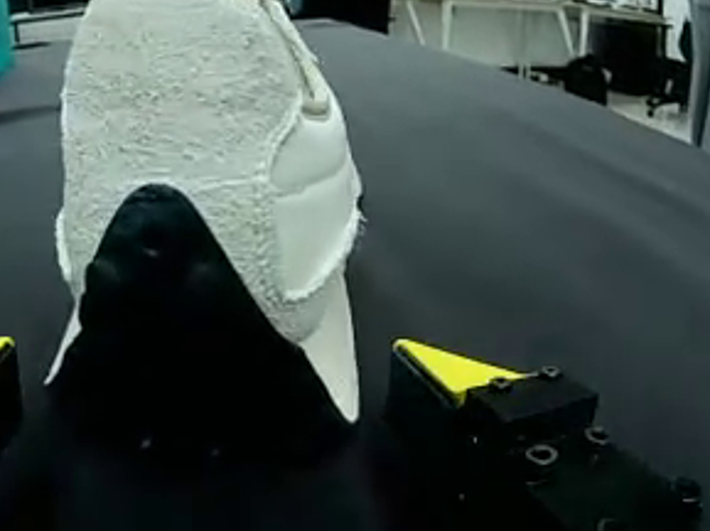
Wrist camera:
> Report the depth value at the spot at (212,67). Use mm. Format: JSON
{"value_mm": 80}
> If I'm looking through this camera, how far away is the spot at (612,197), in mm? Format: JSON
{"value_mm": 297}
> Report the depth value at the spot at (465,369). Use mm. Format: JSON
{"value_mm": 99}
> How far into the scene is the spot at (391,173), counting from the camera, in mm? Format: JSON
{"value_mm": 314}
